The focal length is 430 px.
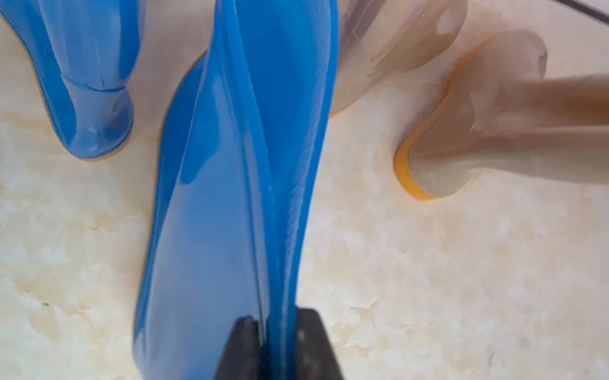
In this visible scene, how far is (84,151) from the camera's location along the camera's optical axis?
1.044 feet

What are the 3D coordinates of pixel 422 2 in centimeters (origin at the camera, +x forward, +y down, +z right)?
(23.2, -9.8, 6.5)

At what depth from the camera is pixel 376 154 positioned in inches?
17.52

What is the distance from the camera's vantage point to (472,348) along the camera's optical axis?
44.8 cm

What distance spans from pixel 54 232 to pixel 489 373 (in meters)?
0.40

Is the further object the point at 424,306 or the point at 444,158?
the point at 424,306

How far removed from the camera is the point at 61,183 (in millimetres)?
336

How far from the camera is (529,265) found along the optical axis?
0.49 metres

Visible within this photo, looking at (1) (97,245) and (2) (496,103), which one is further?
(2) (496,103)

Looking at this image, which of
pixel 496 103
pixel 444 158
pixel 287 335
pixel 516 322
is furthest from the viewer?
pixel 516 322

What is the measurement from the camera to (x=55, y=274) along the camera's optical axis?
0.33m

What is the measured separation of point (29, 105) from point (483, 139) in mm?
362

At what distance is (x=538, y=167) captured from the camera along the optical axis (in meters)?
0.30

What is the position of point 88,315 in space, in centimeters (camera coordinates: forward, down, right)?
(33.4, 8.4, -16.1)

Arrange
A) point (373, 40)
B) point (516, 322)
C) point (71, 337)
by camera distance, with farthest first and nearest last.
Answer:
point (516, 322)
point (71, 337)
point (373, 40)

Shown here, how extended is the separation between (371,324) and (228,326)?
1.052 feet

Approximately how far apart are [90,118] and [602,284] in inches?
20.99

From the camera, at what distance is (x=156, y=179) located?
362mm

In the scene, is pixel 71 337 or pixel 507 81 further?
pixel 507 81

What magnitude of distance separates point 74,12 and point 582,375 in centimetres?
53.6

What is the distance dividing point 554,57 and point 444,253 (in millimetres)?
303

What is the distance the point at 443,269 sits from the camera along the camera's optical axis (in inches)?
17.76

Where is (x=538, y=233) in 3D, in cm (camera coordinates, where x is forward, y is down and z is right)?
(50.1, 3.7, 24.5)
